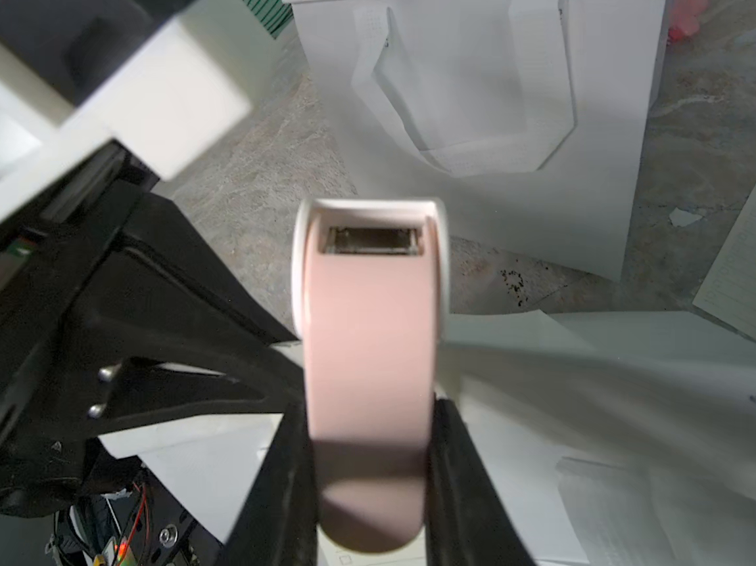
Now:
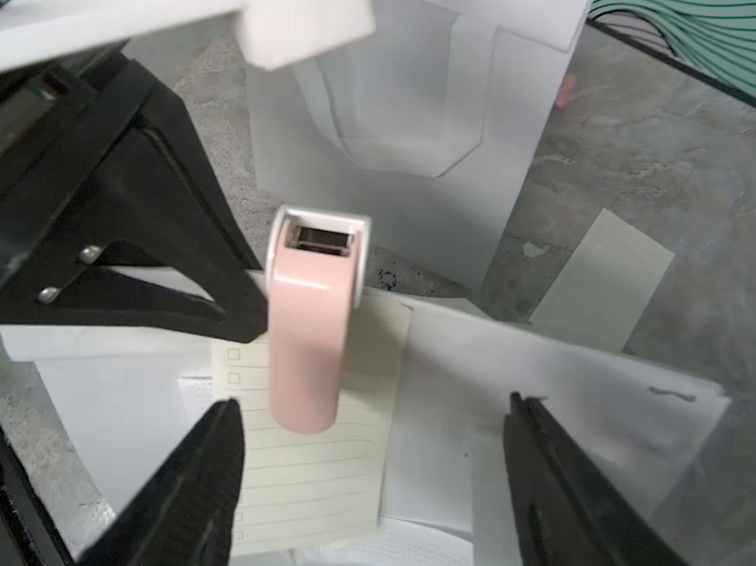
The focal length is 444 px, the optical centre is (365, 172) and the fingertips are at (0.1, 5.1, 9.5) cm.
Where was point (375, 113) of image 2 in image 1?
[453, 119]
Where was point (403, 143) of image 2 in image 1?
[490, 143]
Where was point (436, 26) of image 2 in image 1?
[492, 12]
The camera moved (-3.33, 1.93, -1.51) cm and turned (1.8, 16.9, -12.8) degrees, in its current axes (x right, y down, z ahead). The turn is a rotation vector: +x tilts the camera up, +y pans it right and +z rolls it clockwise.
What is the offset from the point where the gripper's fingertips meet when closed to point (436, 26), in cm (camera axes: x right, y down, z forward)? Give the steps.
Same point in image 1: (492, 12)
Lens distortion: small
Without the rotation = (492, 12) rotated by (-1.8, -16.9, 12.8) degrees = (387, 51)
Disparity in x = 387 − 436 = -49 px
Pixels from centre = 387 − 365 = 22 px
Depth = (focal length × move right − pixels from centre × move ahead) / disparity = (444 × (-3.33) − 22 × (-1.51)) / (-49) = (-1478.52 − (-33.22)) / (-49) = -1445.3 / (-49) = 29.5 cm
Right of the camera ≈ 4.7 cm
Down from the camera ≈ -9.1 cm
From the fingertips = (right, down, depth) − fingertips = (4.7, -9.1, 29.5) − (0.1, 5.1, 9.5) = (4.6, -14.2, 20.0) cm
Would closing now pinch that exact spot? no
